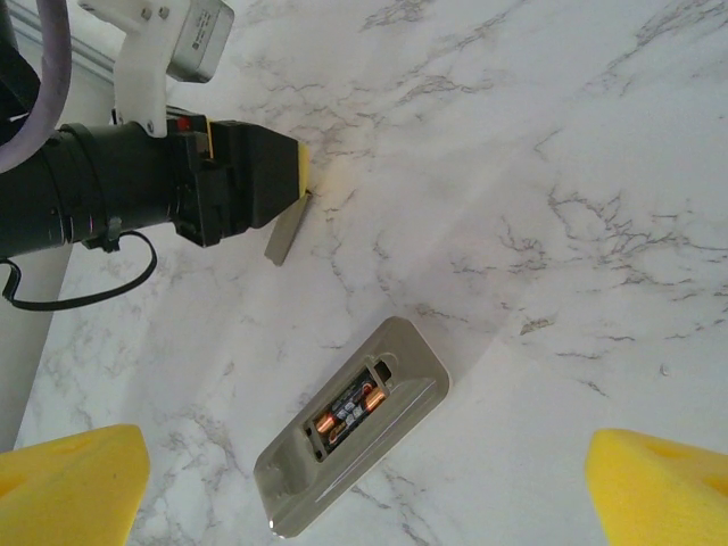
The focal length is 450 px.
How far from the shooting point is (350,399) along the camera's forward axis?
22.3 centimetres

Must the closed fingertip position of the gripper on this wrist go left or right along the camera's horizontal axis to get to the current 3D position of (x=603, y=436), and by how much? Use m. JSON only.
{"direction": "right", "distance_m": 0.047}

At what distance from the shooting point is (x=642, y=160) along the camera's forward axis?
0.600 ft

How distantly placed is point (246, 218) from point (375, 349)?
4.54 inches

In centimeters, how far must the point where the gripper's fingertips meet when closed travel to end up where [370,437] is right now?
12.2

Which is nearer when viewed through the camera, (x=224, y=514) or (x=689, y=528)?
(x=689, y=528)

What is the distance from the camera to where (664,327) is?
0.163 m

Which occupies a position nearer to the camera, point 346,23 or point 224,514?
point 224,514

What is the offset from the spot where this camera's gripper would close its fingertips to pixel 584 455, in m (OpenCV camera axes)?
(0.083, 0.032, 0.076)

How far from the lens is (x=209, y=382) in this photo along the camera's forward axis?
13.38 inches

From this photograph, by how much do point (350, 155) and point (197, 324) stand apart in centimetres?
19.3

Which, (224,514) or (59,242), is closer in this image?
(59,242)

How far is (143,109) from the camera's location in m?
0.235

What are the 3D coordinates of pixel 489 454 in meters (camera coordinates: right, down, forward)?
(0.054, 0.076, 0.191)

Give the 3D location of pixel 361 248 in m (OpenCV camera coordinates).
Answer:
(-0.002, -0.017, 0.273)

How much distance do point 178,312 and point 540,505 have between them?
0.332 meters

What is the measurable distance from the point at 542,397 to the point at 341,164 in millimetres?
198

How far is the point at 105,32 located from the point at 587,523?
844mm

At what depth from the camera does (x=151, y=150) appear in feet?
0.772

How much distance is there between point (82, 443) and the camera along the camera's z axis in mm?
81

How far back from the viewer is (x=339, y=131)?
1.044 ft

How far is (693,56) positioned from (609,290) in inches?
4.01

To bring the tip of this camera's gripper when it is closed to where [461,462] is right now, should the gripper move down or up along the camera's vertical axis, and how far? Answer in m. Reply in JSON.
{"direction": "down", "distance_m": 0.047}

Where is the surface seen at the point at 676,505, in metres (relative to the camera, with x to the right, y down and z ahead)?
(0.048, 0.035, 0.068)

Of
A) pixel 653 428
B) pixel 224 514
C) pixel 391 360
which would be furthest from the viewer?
pixel 224 514

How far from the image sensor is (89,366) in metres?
0.499

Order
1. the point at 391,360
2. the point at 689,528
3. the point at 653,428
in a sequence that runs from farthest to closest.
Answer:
the point at 391,360
the point at 653,428
the point at 689,528
